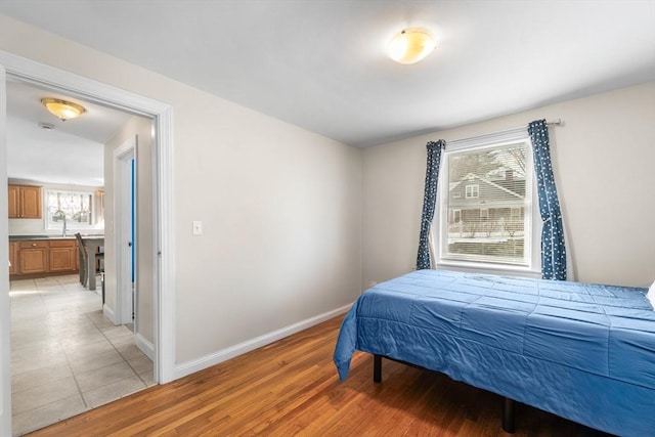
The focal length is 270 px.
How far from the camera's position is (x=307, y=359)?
255cm

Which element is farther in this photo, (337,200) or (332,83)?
(337,200)

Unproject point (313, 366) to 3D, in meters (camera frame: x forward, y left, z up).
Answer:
(2.42, 0.12, -1.31)

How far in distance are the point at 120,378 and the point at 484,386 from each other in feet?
8.91

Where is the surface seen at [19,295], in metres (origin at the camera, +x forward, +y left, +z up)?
(4.81, 5.42, -1.35)

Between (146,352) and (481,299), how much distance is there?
2978mm

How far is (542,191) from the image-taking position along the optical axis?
2676 millimetres

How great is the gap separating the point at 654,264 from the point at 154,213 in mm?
4121

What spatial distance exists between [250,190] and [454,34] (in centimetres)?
210

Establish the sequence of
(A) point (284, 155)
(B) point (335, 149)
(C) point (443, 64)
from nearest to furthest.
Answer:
(C) point (443, 64) < (A) point (284, 155) < (B) point (335, 149)

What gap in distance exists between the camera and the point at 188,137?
2.33 meters

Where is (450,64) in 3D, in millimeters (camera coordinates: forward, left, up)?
(2016, -909, 1132)

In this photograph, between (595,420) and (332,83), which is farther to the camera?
(332,83)

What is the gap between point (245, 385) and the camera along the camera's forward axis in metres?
2.13

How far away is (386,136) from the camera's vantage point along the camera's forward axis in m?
3.66

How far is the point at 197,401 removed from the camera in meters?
1.93

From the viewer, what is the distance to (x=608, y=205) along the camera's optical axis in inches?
96.0

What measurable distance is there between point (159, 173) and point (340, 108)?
1768 mm

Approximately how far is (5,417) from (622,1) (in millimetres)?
3971

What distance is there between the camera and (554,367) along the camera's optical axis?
1.44 metres

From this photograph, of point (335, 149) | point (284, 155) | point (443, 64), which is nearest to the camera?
point (443, 64)

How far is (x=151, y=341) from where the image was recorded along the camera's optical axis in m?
2.56

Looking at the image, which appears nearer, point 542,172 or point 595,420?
point 595,420
